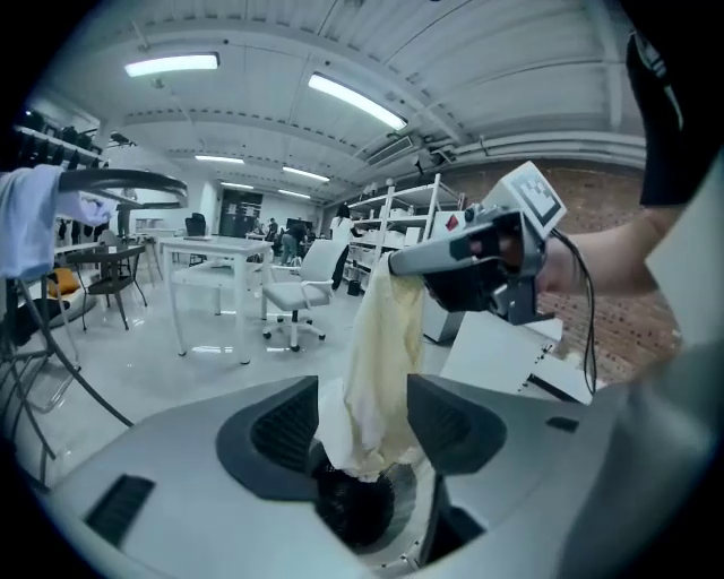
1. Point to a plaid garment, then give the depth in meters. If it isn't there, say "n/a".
n/a
2. Give the depth of the surface at [401, 207] relative to the camera. Use meters. Digits only.
3.10
3. Give the pixel coordinates of any garment. If it isn't there, say "n/a".
[378, 350]
